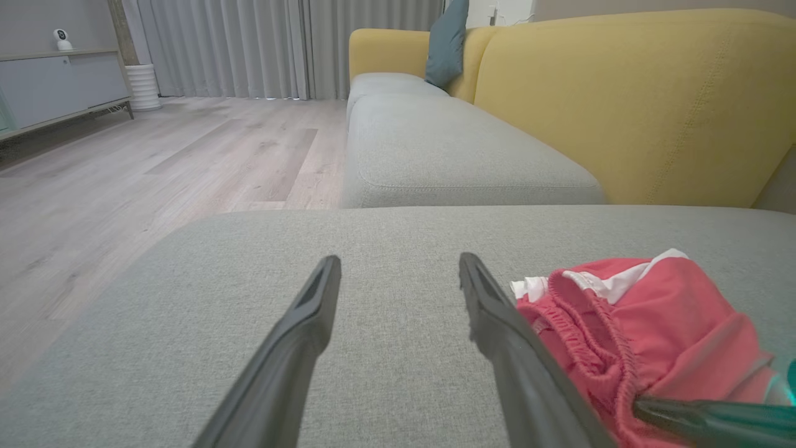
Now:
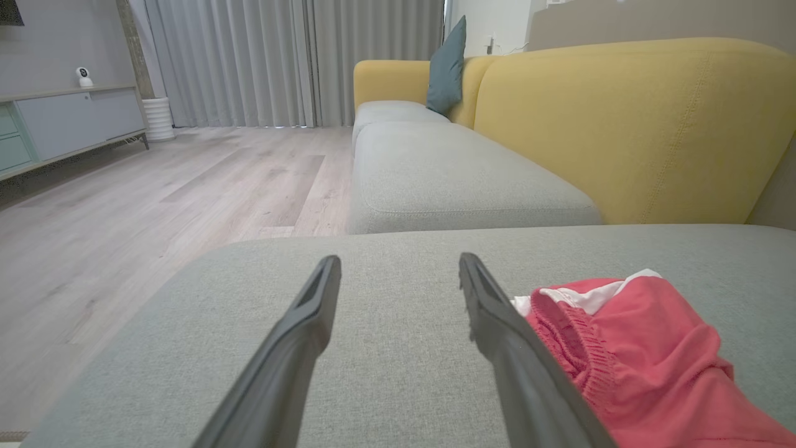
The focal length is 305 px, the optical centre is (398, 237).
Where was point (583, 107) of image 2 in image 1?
[592, 81]
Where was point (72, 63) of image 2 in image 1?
[50, 24]
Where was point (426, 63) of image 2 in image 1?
[426, 34]
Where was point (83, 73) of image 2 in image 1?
[61, 36]
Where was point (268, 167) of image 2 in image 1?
[259, 140]
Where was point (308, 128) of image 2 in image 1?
[300, 100]
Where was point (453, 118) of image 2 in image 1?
[452, 92]
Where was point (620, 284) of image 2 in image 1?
[646, 265]
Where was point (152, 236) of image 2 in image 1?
[136, 209]
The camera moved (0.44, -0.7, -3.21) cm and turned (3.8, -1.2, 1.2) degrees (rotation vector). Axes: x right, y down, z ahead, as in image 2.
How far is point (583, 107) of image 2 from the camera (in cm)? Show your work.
Same point in image 1: (592, 81)
Lens distortion: small
With the camera's turn undone = (592, 81) rotated by (-3.8, 1.2, -1.2) degrees = (592, 100)
Parallax in x = 592 - 583 = 9 px, too small to triangulate
Depth ≈ 78.3 cm
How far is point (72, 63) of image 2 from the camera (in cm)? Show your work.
Same point in image 1: (50, 24)
Lens distortion: too large to triangulate
Depth ≈ 204.0 cm
